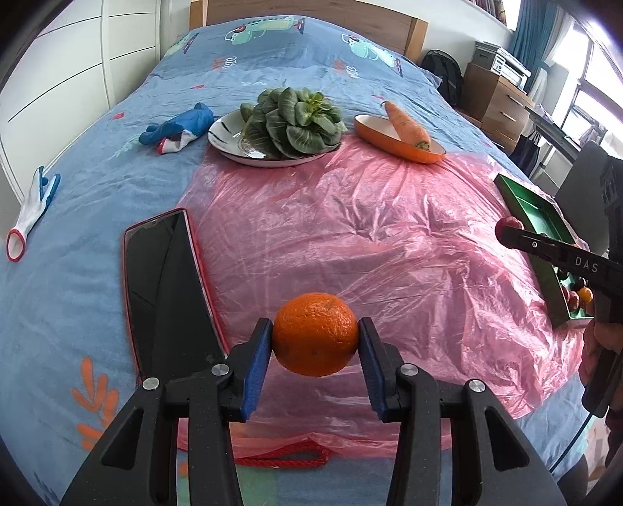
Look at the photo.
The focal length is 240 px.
Estimate the distance that separates the point at (440, 104) and the point at (395, 134). (Unit: cm) Answer: 74
Say the depth of the point at (321, 145). (Unit: cm) Answer: 26
How far off is the point at (274, 387) from the point at (427, 173), in cm? Answer: 33
When you look at this picture and think about how far things are from the camera, which would you say is nearer, the point at (427, 173) or the point at (395, 134)? Answer: point at (427, 173)
Tell me: the point at (503, 236) or the point at (440, 104), which is nearer the camera? Answer: point at (503, 236)
Next, the distance between the point at (433, 183) and the point at (503, 236). (Unit: cm) Answer: 15
Depth to the point at (433, 183), please. (Unit: cm) Answer: 29
